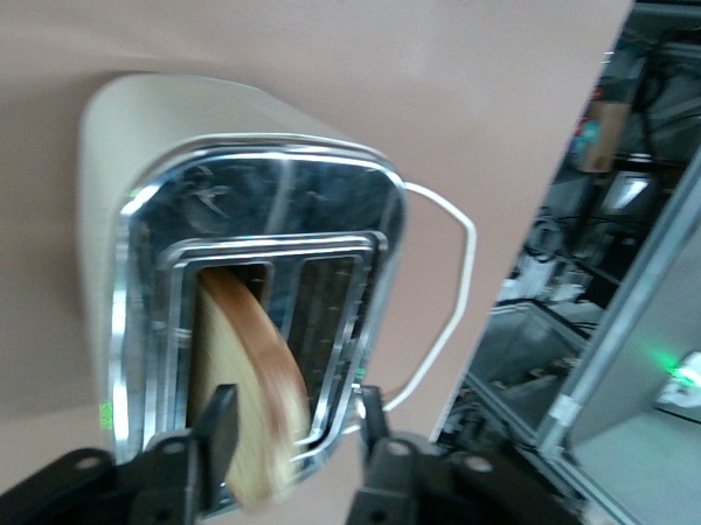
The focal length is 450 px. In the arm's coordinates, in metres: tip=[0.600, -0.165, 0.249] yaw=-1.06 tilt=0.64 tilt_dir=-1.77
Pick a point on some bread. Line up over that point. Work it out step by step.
Bread: at (252, 373)
Where the gripper would land: (271, 365)
Error right in the image ≈ -0.008 m
Error up in the image ≈ -0.001 m
Image right, in the arm's axes = (cos(yaw), sin(yaw)) = (cos(-1.06), sin(-1.06)) = (0.489, -0.872)
Image up, in the arm's axes = (-sin(yaw), cos(yaw)) = (0.872, 0.489)
Move = error right × image right + error up × image up = -0.008 × (0.489, -0.872) + (-0.001) × (0.872, 0.489) = (-0.005, 0.006) m
New position = tip + move = (0.600, -0.165) + (-0.005, 0.006) = (0.595, -0.159) m
Length of the move = √((-0.005)² + 0.006²) = 0.008 m
Lined up to begin with (within 0.02 m)? 0.008 < 0.02, so yes
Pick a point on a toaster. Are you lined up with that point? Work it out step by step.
Toaster: at (131, 163)
Where the gripper would land: (271, 365)
Error right in the image ≈ -0.028 m
Error up in the image ≈ 0.072 m
Image right, in the arm's axes = (cos(yaw), sin(yaw)) = (cos(-1.06), sin(-1.06)) = (0.489, -0.872)
Image up, in the arm's axes = (-sin(yaw), cos(yaw)) = (0.872, 0.489)
Move = error right × image right + error up × image up = -0.028 × (0.489, -0.872) + 0.072 × (0.872, 0.489) = (0.049, 0.060) m
New position = tip + move = (0.600, -0.165) + (0.049, 0.060) = (0.649, -0.105) m
Length of the move = √(0.049² + 0.060²) = 0.077 m
Lined up (within 0.02 m)? 0.077 ≥ 0.02, so no
